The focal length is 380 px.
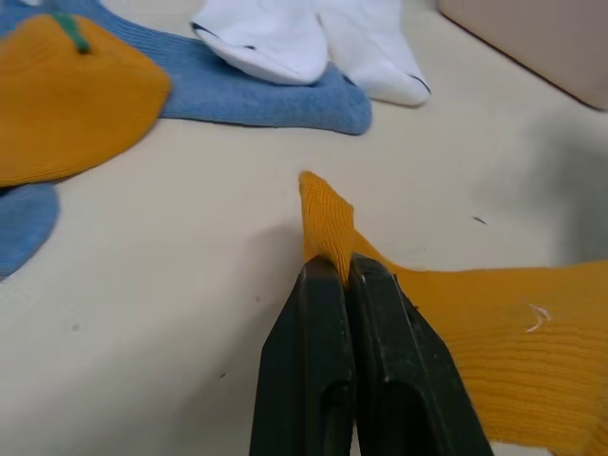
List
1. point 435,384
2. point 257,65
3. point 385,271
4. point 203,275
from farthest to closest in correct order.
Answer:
point 257,65, point 203,275, point 385,271, point 435,384

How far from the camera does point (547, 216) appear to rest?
203mm

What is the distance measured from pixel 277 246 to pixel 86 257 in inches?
2.55

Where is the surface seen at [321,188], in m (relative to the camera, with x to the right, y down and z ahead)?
(0.005, -0.012, 0.113)

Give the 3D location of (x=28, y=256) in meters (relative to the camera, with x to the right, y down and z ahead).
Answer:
(-0.085, 0.009, 0.114)

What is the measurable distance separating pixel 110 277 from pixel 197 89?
0.11 m

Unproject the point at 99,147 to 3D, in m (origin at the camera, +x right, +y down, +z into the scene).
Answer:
(-0.082, -0.032, 0.149)

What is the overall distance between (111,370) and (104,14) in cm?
18.6

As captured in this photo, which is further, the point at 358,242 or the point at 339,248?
the point at 358,242

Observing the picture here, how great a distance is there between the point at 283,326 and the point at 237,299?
0.06 meters

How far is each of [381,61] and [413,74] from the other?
2.9 cm

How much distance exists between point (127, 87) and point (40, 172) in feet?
0.17

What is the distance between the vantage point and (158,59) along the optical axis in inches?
7.59

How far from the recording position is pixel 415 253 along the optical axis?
15.7cm

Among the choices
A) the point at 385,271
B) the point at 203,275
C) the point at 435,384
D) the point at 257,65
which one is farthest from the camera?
the point at 257,65

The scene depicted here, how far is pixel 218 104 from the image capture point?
0.18m

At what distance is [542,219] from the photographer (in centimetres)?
19.9

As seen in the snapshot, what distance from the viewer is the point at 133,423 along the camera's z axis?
9.5cm

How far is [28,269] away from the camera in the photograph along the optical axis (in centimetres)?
11.3

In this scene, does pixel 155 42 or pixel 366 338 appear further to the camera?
pixel 155 42

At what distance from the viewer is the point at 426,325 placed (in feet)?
0.23

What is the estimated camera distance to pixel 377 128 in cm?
22.0

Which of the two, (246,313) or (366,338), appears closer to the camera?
(366,338)
